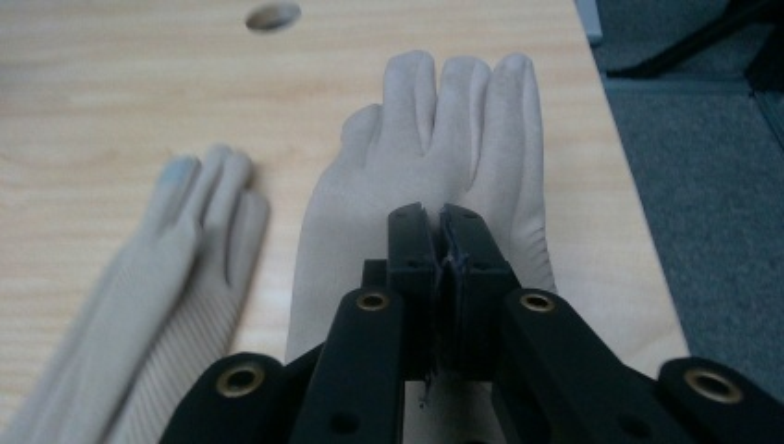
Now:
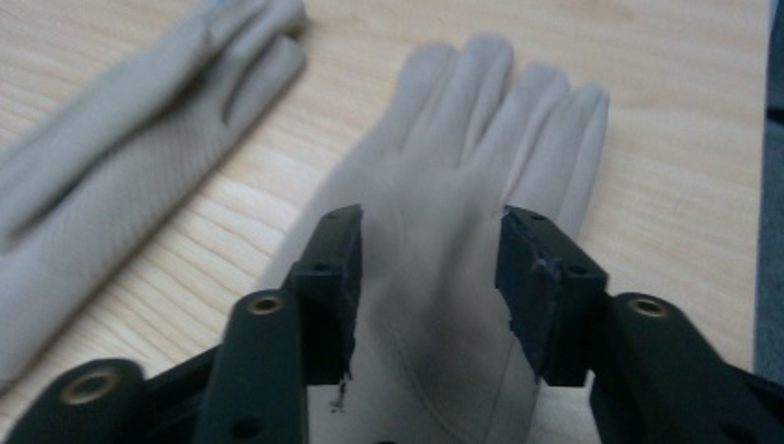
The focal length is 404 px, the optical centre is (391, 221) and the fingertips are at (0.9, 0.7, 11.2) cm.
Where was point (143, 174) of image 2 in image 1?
[183, 356]
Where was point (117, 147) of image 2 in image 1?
[154, 343]
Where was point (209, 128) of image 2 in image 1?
[219, 295]
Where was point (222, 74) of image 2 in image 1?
[212, 246]
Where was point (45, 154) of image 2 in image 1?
[83, 377]
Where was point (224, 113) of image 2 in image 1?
[226, 277]
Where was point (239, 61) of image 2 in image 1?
[221, 230]
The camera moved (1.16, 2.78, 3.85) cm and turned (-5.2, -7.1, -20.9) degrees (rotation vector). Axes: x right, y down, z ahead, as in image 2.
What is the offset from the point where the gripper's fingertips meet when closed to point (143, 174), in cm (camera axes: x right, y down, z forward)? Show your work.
In image 1: (183, 356)
Lens distortion: small
Corrected for the turn = (183, 356) rotated by (5.2, 7.1, 20.9) degrees = (220, 243)
Parallax in x = 220 − 143 = 77 px
Pixels from centre = 220 − 391 = -171 px
Depth = (focal length × move right − pixels from centre × move ahead) / parallax = (404 × 1.16 − (-171) × 3.85) / 77 = (468.64 − (-658.35)) / 77 = 1126.99 / 77 = 14.6 cm
Right of the camera = (x − centre x) × depth / focal length = (143 − 391) × 14.6 / 404 = -9.0 cm
Down from the camera = (y − centre y) × depth / focal length = (174 − 221) × 14.6 / 404 = -1.7 cm
From the fingertips = (right, down, depth) − fingertips = (-9.0, -1.7, 14.6) − (0.9, 0.7, 11.2) = (-9.9, -2.4, 3.4) cm
Between the fingers? no
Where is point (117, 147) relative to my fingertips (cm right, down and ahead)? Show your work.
In image 1: (154, 343)
Lens distortion: small
Corrected for the turn = (154, 343) rotated by (5.2, 7.1, 20.9) degrees = (200, 222)
Parallax in x = 200 − 117 = 83 px
Pixels from centre = 200 − 391 = -191 px
Depth = (focal length × move right − pixels from centre × move ahead) / parallax = (404 × 1.16 − (-191) × 3.85) / 83 = (468.64 − (-735.35)) / 83 = 1203.99 / 83 = 14.5 cm
Right of the camera ≈ -10.0 cm
Down from the camera ≈ -2.7 cm
From the fingertips = (right, down, depth) − fingertips = (-10.0, -2.7, 14.5) − (0.9, 0.7, 11.2) = (-10.9, -3.4, 3.3) cm
Between the fingers? no
